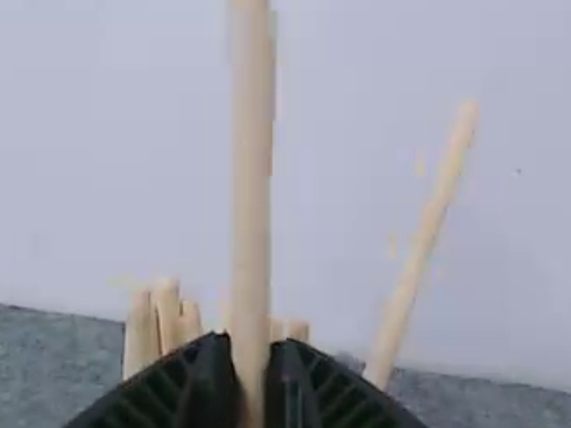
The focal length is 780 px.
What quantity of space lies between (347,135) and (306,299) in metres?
0.108

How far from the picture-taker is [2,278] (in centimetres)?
46.4

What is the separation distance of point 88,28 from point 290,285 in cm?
17.8

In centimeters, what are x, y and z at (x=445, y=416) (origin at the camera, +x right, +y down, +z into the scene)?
(8.4, 10.6, 40.8)

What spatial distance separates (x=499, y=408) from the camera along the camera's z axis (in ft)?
1.377

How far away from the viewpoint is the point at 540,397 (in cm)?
43.1

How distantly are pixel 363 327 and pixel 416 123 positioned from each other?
0.439 ft

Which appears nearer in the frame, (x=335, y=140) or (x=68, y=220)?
(x=335, y=140)

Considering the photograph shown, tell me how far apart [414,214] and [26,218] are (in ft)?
0.710

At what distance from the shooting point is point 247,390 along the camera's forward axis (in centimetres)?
12.7

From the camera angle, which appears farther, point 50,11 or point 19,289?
point 19,289

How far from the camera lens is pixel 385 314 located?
1.469 ft

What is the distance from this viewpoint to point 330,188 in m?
0.412

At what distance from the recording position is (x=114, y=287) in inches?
18.15

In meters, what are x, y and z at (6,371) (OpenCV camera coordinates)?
(-0.138, 0.078, 0.391)

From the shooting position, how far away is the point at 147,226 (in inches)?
17.22

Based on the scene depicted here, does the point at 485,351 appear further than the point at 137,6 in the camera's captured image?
Yes

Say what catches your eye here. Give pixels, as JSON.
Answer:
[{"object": "chopstick", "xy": [249, 49]}]
